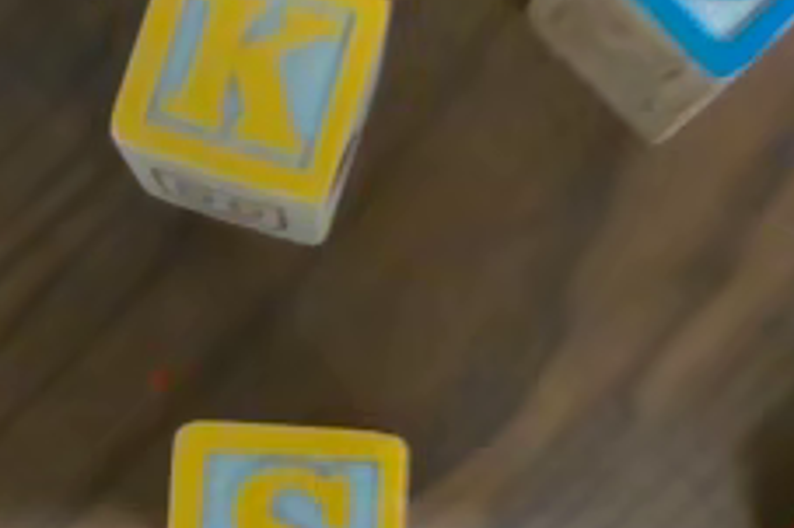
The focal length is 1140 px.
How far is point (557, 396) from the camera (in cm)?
17.5
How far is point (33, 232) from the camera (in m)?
0.178
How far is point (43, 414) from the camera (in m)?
0.176
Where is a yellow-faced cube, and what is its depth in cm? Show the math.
Location: (250, 89)
Endpoints: (133, 51), (363, 124)
Apparent span = √((363 - 133)² + (124 - 51)²) = 241 px
Real span ≈ 3.2 cm
Distance = focal length × real span / apparent span = 1140 × 3.2 / 241 = 15.1 cm
